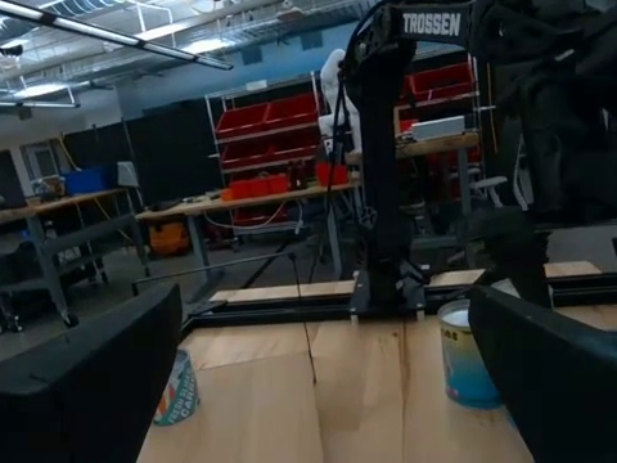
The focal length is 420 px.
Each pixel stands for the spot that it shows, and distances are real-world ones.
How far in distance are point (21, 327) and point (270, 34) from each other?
13.119 feet

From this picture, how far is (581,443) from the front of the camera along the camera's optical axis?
0.07 m

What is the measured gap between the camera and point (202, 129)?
13.021 ft

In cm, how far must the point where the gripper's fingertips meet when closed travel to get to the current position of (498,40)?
34.1

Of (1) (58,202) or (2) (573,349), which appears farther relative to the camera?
(1) (58,202)

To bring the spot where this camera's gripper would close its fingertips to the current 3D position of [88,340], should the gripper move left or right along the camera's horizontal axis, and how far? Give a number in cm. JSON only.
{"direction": "left", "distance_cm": 4.6}

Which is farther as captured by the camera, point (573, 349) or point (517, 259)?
point (517, 259)

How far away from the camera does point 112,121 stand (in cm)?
503.5

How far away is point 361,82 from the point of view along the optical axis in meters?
0.56

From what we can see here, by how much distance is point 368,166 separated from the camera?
2.010 ft

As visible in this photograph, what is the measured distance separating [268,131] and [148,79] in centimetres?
242.4

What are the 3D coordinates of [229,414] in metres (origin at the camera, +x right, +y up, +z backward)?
(-0.084, -0.194, -0.435)

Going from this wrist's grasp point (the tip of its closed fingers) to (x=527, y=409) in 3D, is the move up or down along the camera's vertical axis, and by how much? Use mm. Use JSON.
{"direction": "down", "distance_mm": 17}

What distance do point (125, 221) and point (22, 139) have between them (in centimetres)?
245.8

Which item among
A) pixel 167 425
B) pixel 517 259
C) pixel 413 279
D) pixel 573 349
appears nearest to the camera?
pixel 573 349

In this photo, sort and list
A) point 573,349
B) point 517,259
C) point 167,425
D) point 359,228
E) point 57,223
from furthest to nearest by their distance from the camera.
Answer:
point 57,223 > point 359,228 > point 167,425 > point 517,259 > point 573,349

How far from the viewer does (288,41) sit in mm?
5004

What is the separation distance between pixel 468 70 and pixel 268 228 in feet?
6.91

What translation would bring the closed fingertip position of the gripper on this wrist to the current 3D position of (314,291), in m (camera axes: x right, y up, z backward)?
(0.003, -0.098, -0.716)

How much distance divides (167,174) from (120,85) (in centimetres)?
191.7

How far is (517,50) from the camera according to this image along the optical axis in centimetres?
34.0

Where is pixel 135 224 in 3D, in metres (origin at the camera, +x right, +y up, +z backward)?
(-1.551, 0.064, -3.685)

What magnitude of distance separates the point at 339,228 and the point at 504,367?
10.536 ft

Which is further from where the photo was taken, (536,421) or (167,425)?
(167,425)

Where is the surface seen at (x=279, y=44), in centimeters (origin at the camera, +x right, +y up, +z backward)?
(-35.2, 225.4, -501.0)

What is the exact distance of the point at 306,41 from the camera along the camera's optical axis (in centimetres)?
500.0

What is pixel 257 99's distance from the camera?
3751 mm
